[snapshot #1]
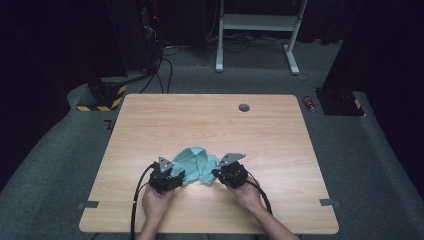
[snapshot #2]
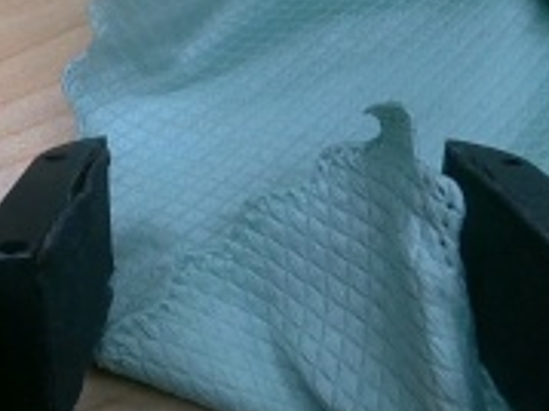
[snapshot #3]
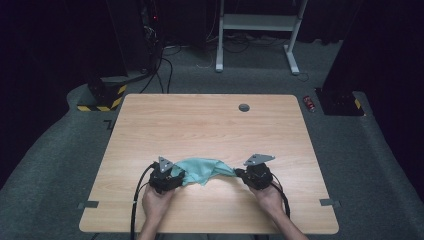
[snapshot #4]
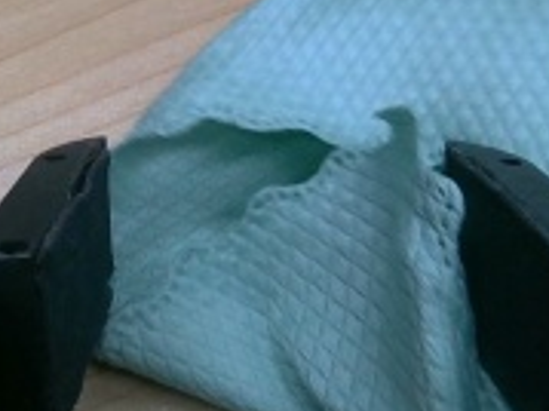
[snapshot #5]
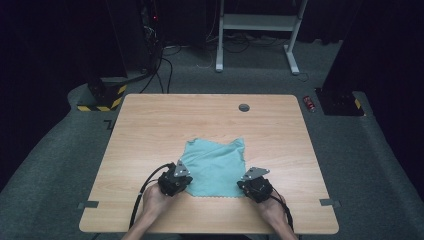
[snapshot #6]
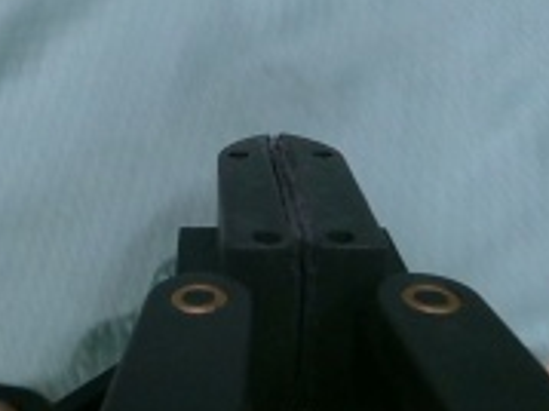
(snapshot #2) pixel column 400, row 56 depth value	12 centimeters.
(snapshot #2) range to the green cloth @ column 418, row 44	12 centimeters.
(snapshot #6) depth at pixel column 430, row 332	7 centimeters.
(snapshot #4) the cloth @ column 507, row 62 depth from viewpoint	12 centimeters.
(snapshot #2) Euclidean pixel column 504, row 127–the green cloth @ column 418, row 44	2 centimeters.
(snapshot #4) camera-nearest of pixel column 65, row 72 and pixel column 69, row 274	Pixel column 69, row 274.
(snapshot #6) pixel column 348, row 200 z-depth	9 centimeters.
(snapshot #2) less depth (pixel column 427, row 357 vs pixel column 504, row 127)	Pixel column 427, row 357.
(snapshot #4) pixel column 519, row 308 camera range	8 centimeters.
